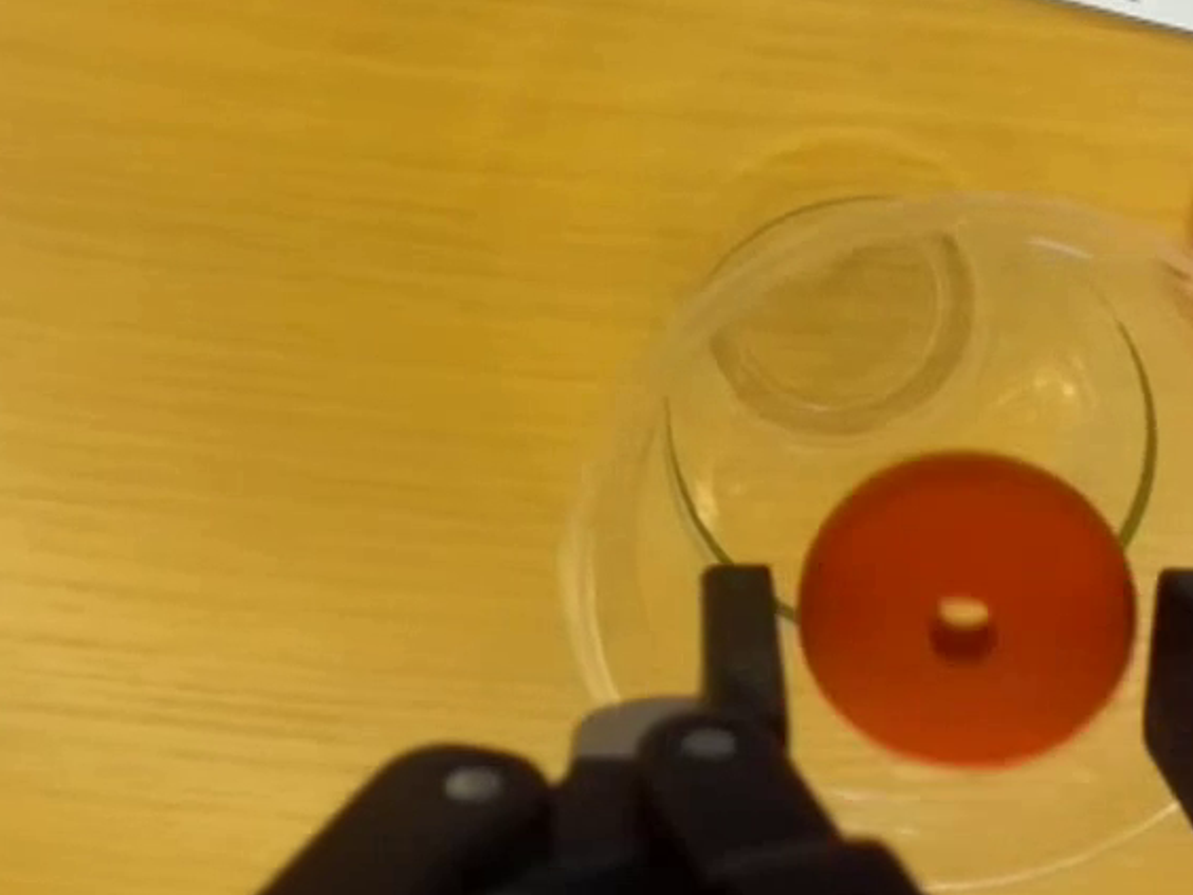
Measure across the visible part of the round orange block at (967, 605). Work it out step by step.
Real size: about 3.6 cm
Endpoints: (967, 451), (967, 766)
Size in the image = 766 - 451 = 315 px
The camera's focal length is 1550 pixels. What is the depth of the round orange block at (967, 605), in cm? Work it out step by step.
Distance from the camera = focal length * real size / size in the image = 1550 * 3.6 / 315 = 17.7 cm
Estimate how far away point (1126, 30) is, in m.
0.27
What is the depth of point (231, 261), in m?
0.28
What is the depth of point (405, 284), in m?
0.28
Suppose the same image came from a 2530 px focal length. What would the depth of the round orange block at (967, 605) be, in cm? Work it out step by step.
Distance from the camera = focal length * real size / size in the image = 2530 * 3.6 / 315 = 28.9 cm
